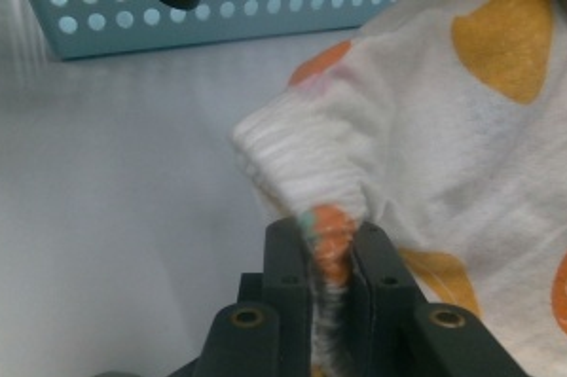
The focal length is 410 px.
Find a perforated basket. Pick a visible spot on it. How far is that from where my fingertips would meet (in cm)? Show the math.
Where the fingertips would meet: at (316, 250), depth: about 11.2 cm
Perforated basket: at (90, 27), depth: about 22.8 cm
Forward = object depth - fingertip depth = 22.8 - 11.2 = 11.6 cm
Right of the fingertips: about -11.7 cm
Down from the fingertips: about -11.8 cm
Distance = sqrt(forward^2 + right^2 + down^2) = sqrt(11.6^2 + (-11.7)^2 + (-11.8)^2) = 20.3 cm
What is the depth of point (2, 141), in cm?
20.4
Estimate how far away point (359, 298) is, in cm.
8.0
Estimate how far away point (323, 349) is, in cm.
9.0
